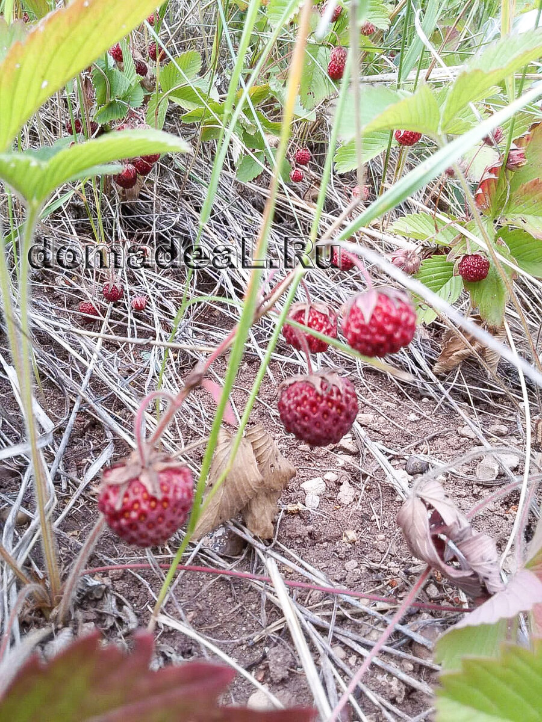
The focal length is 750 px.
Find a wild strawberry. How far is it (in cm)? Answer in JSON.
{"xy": [146, 498], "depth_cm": 11.2}
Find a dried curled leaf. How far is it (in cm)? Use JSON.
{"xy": [448, 540], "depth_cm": 13.8}
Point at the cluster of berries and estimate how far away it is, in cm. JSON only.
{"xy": [330, 390], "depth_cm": 13.2}
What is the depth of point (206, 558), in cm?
16.8
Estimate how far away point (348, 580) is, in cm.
16.6
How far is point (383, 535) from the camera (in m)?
0.18
